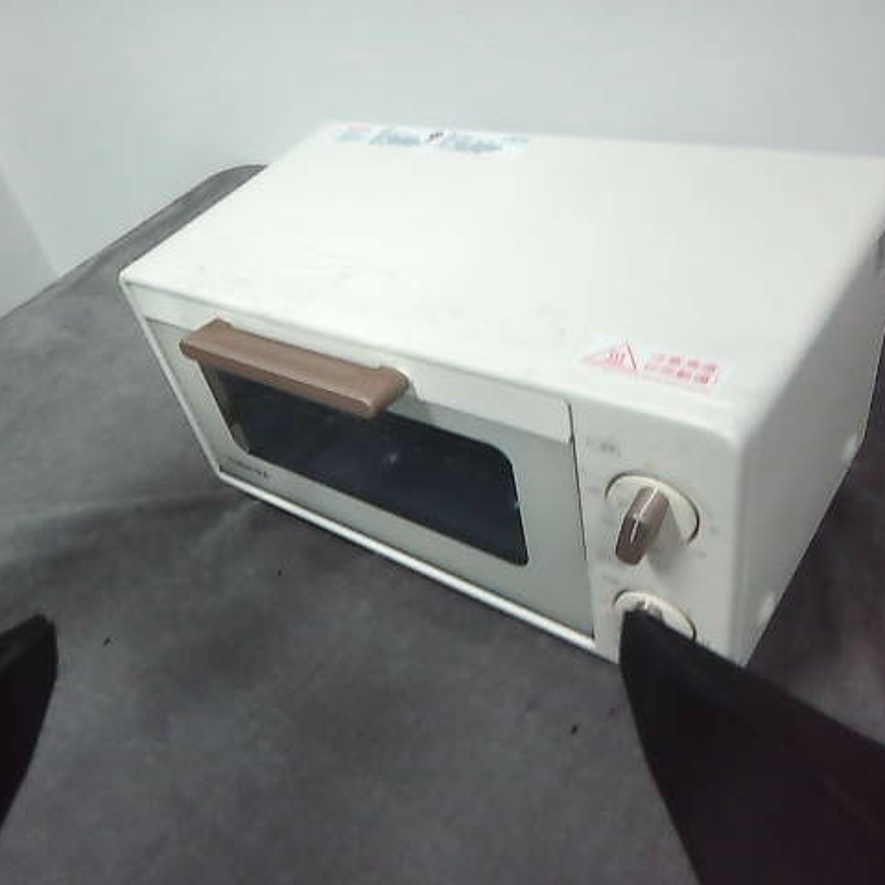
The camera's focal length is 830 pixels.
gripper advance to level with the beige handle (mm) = 256
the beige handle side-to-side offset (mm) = right by 7
